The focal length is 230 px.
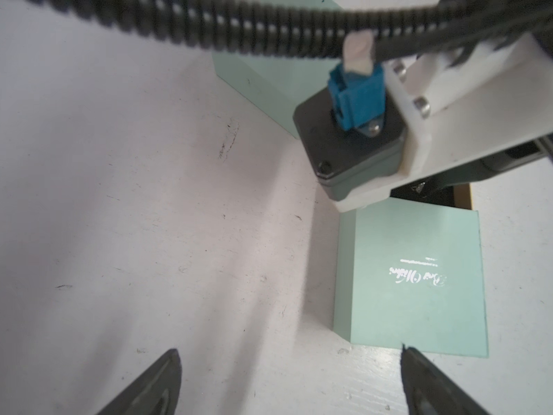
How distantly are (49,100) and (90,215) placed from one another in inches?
3.71

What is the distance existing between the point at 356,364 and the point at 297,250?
8.7 cm

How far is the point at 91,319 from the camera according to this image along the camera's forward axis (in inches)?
5.93

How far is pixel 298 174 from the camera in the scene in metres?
0.189

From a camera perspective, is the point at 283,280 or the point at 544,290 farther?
the point at 544,290

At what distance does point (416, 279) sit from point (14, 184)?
282 millimetres

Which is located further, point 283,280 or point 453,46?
point 283,280

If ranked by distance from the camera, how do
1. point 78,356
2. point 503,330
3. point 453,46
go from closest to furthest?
point 453,46
point 78,356
point 503,330

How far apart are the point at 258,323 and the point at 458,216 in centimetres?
15.3

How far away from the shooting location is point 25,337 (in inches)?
5.68

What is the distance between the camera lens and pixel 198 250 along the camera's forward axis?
167mm

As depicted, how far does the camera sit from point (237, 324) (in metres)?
0.161

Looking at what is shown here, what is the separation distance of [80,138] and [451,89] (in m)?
0.228

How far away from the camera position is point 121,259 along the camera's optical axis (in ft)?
0.526

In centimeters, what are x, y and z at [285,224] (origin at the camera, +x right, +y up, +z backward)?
(0.7, -1.3, -17.9)

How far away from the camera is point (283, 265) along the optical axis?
173 mm

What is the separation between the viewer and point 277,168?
0.616 feet

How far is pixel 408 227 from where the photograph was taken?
153mm

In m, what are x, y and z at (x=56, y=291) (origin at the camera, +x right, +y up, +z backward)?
(-0.149, -0.053, -0.152)

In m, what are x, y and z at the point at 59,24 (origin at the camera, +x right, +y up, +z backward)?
(-0.180, 0.141, -0.192)

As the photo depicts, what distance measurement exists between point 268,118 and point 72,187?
15.6 cm

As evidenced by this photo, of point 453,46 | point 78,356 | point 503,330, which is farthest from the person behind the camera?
point 503,330

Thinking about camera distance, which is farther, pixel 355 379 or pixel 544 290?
pixel 544 290
